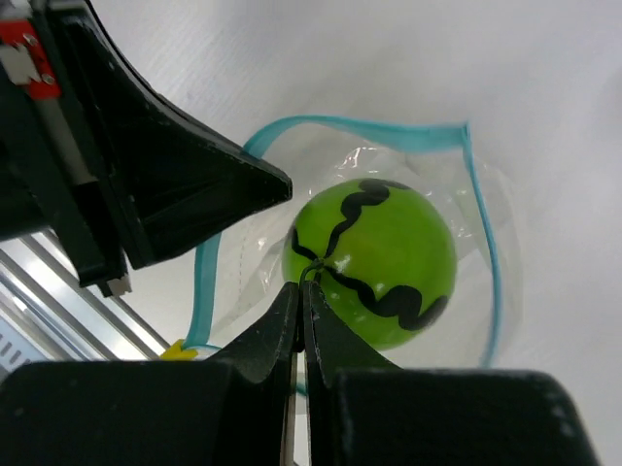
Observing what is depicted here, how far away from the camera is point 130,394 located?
32mm

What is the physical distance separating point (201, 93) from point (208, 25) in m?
0.048

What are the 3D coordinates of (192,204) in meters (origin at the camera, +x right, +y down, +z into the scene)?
(-0.051, -0.014, 0.166)

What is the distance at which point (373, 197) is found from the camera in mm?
163

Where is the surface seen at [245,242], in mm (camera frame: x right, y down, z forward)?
(-51, 5, 299)

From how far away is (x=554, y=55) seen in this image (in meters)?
0.252

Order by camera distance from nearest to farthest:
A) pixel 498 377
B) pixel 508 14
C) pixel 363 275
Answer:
pixel 498 377 → pixel 363 275 → pixel 508 14

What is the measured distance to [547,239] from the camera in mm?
273

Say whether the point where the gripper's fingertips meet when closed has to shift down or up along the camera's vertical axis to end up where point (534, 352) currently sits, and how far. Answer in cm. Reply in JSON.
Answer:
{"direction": "down", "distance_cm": 6.9}

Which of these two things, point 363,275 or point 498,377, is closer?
point 498,377

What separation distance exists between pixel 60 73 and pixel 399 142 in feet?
0.705

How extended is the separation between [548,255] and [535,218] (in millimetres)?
30

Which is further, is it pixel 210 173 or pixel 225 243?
pixel 225 243

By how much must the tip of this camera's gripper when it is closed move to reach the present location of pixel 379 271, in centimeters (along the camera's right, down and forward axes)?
(3.1, -0.6, 0.1)

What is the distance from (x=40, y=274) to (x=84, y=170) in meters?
0.260

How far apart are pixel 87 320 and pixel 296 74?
10.58 inches

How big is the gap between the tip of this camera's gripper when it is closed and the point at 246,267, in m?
0.161

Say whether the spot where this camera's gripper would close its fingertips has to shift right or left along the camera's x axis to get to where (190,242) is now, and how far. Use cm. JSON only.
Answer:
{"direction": "left", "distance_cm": 5.0}

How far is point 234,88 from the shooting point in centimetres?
27.9

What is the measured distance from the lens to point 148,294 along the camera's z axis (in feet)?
1.040

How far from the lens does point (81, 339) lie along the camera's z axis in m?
0.330

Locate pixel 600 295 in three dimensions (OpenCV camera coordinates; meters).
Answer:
(0.212, 0.044, 0.276)

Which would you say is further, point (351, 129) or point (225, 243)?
point (225, 243)

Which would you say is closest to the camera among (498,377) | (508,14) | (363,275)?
(498,377)

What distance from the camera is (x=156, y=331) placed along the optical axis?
322 millimetres

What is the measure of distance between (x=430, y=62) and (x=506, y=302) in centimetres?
18.3

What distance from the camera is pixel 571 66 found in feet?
0.825
